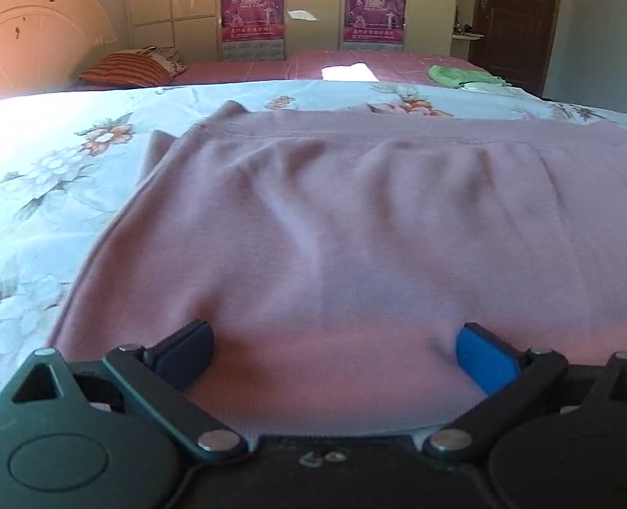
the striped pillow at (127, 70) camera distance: 1364 millimetres
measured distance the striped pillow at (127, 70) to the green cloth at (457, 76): 1338 millimetres
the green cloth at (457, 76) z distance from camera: 1357 millimetres
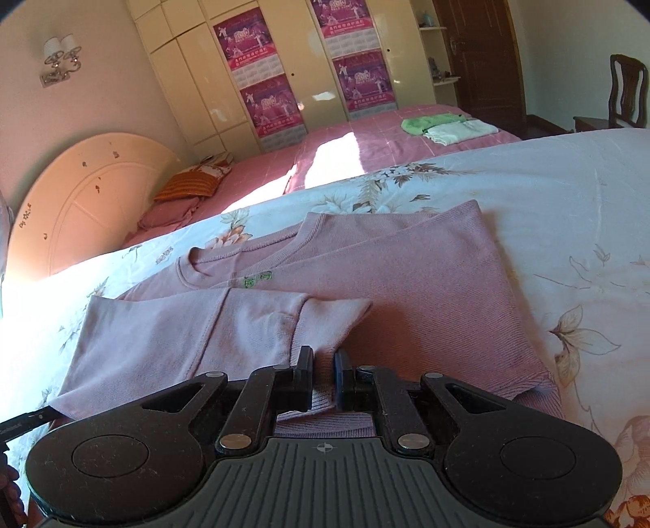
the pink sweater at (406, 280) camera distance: 234 millimetres
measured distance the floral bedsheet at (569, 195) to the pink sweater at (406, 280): 223 millimetres
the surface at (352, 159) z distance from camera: 1159 millimetres
